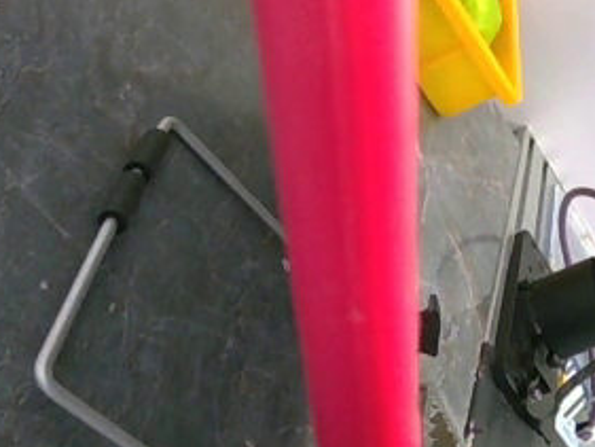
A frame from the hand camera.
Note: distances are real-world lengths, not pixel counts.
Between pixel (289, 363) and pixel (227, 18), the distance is 183mm.
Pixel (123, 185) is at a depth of 306mm.
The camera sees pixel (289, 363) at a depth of 346mm.
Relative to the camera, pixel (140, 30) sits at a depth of 366mm.
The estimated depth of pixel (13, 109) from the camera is 289mm.
